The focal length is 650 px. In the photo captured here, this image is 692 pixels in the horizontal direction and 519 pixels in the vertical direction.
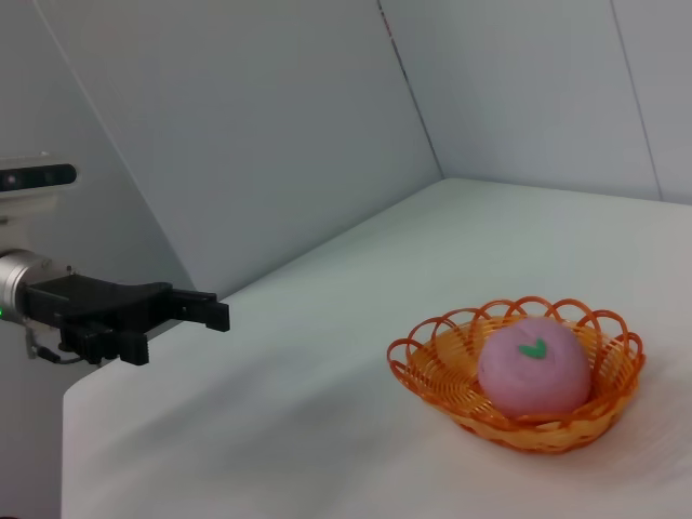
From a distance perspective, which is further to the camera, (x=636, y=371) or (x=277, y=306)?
(x=277, y=306)

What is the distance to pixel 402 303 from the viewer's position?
0.649 meters

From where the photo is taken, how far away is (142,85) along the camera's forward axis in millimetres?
810

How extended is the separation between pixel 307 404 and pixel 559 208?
35.0cm

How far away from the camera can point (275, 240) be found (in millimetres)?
908

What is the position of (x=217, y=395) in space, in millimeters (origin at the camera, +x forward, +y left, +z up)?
(635, 130, -130)

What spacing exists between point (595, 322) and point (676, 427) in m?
0.081

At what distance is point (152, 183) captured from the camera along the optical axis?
838 mm

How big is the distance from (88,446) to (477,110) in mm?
586

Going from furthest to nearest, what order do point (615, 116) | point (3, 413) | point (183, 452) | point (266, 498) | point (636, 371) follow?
1. point (3, 413)
2. point (615, 116)
3. point (183, 452)
4. point (266, 498)
5. point (636, 371)

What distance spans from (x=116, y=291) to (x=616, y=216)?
45.6 centimetres

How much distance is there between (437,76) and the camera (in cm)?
86.7

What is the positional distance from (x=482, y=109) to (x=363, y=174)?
0.653 feet

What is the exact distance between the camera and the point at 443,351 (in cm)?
49.5

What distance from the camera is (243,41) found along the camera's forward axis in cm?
84.1

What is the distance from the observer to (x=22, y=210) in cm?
47.5

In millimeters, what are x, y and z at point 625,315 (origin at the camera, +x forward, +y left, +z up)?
(483, -199, -40)

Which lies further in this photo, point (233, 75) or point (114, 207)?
point (114, 207)

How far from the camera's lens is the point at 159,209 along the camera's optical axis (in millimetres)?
849

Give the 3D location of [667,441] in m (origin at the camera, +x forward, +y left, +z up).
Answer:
(0.362, -0.172, -0.099)

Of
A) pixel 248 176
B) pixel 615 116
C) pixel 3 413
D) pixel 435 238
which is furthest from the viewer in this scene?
pixel 3 413

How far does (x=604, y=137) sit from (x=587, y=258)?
0.509 feet

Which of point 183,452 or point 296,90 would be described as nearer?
point 183,452
